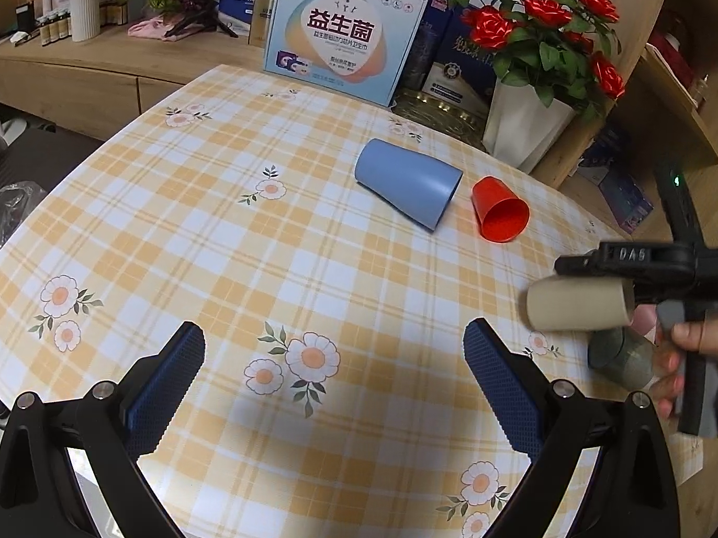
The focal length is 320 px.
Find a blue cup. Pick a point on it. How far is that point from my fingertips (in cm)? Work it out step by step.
Where the fingertips would meet: at (332, 313), depth ≈ 13.1 cm
Blue cup: at (417, 183), depth ≈ 31.4 cm
Forward = object depth - fingertip depth = 31.4 - 13.1 = 18.3 cm
Right of the fingertips ≈ 8.5 cm
Down from the fingertips ≈ -8.1 cm
Distance = sqrt(forward^2 + right^2 + down^2) = sqrt(18.3^2 + 8.5^2 + (-8.1)^2) = 21.7 cm
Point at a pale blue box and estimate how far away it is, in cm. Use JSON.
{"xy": [341, 32], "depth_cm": 52.4}
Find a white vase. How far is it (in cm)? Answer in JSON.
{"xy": [522, 128], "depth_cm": 49.6}
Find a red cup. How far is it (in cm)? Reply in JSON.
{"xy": [501, 214], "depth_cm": 38.3}
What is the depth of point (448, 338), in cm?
26.2
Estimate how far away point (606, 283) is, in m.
0.210
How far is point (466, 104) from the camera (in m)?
0.731
